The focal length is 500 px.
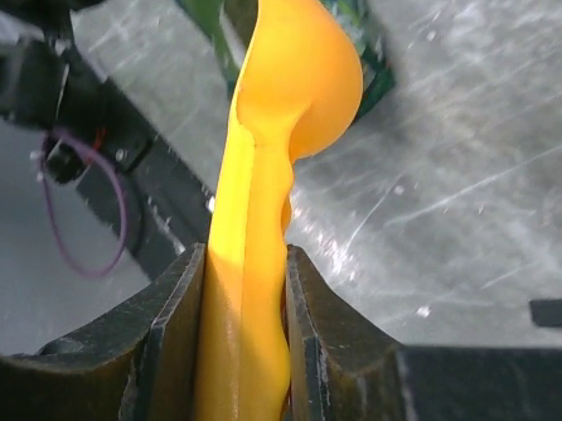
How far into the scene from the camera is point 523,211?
1.325ft

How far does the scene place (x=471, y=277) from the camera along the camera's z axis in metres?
0.416

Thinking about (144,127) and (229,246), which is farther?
(144,127)

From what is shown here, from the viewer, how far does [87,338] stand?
0.256ft

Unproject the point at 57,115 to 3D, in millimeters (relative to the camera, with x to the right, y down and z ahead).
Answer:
(-239, -102, 517)

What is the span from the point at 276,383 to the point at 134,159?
1.617 feet

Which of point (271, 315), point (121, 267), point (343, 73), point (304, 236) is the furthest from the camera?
point (121, 267)

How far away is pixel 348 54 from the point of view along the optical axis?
17.3 centimetres

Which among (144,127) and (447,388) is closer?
(447,388)

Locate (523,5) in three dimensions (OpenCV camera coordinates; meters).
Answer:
(0.205, -0.173, 0.416)

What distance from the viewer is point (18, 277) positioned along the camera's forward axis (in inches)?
24.75

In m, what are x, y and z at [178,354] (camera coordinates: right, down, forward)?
(-0.019, 0.027, 0.093)

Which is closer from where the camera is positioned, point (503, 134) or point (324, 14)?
point (324, 14)

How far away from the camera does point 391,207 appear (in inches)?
17.62

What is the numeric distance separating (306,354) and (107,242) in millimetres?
542

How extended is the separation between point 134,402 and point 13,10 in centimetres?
28.0

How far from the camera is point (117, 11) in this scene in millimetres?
606

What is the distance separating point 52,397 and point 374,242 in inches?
16.49

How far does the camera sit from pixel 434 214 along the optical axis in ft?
1.417

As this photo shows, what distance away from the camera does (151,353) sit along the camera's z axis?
0.245 ft

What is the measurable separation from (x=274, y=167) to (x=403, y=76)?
343mm

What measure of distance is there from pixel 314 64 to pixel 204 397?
11.0cm

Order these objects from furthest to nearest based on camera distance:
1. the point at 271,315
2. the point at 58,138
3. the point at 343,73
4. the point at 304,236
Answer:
the point at 58,138, the point at 304,236, the point at 343,73, the point at 271,315
